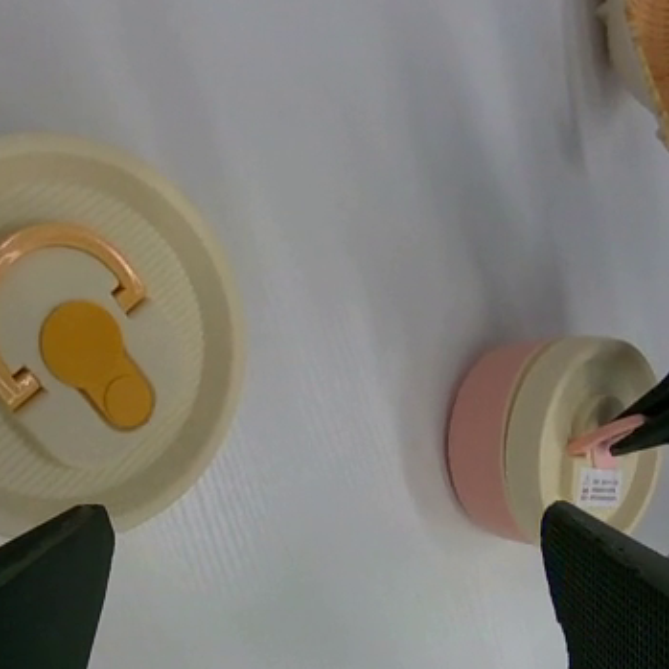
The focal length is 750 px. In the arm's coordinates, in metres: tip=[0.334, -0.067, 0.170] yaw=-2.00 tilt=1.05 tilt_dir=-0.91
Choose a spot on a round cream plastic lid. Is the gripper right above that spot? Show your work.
Round cream plastic lid: pixel (33, 334)
Going straight down, the gripper lands at: (123, 493)
Offset right in the image ≈ -0.029 m
Offset up in the image ≈ 0.045 m
Image right, in the arm's axes = (cos(yaw), sin(yaw)) = (cos(-2.00), sin(-2.00)) = (-0.416, -0.909)
Image up, in the arm's axes = (-sin(yaw), cos(yaw)) = (0.909, -0.416)
Move = offset right × image right + offset up × image up = -0.029 × (-0.416, -0.909) + 0.045 × (0.909, -0.416) = (0.053, 0.008) m
New position = tip + move = (0.334, -0.067) + (0.053, 0.008) = (0.387, -0.059) m
Distance to move = √(0.053² + 0.008²) = 0.054 m
Lined up (within 0.02 m)? 0.054 ≥ 0.02, so no
